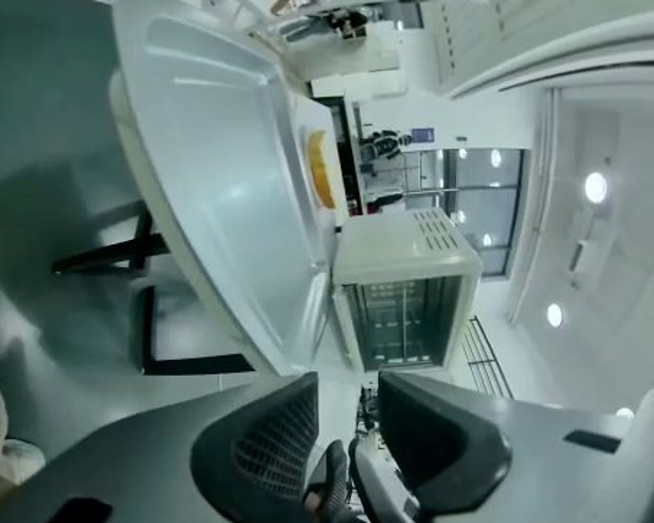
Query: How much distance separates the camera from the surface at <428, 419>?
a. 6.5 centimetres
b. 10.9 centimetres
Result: a
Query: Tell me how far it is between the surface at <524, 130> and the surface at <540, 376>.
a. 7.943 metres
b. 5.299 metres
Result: b
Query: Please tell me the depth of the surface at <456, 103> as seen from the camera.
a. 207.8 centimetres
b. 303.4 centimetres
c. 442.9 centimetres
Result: b
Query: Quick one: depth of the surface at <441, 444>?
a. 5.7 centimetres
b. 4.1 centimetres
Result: a
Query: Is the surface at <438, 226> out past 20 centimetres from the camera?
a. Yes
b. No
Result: a
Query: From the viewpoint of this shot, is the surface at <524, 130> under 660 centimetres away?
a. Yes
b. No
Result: a
